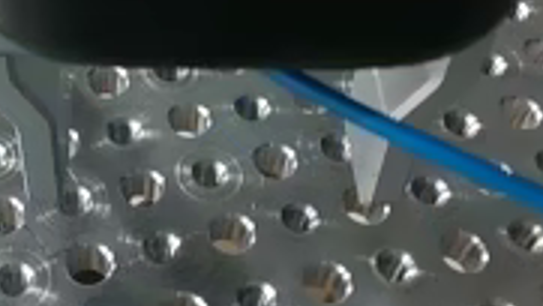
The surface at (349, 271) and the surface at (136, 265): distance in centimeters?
roughly 4.0 centimetres
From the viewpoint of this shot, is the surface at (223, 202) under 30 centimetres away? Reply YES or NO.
YES
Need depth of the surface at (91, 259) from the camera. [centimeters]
The camera is 17.3 centimetres from the surface at (91, 259).
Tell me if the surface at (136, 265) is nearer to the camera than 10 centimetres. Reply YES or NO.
NO
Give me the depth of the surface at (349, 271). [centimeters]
Maybe 17.7 centimetres.
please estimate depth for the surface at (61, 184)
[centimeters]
That's 17.4 centimetres.
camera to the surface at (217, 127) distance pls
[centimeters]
The camera is 19.2 centimetres from the surface at (217, 127).
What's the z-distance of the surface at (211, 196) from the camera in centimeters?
That's 18.2 centimetres.
